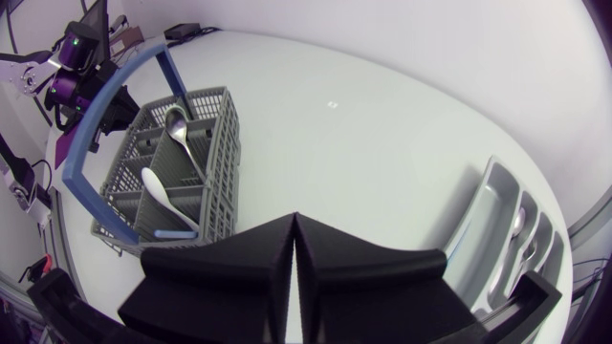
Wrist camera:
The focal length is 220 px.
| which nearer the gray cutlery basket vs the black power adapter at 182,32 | gray cutlery basket |
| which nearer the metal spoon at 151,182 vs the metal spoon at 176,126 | metal spoon at 151,182 |
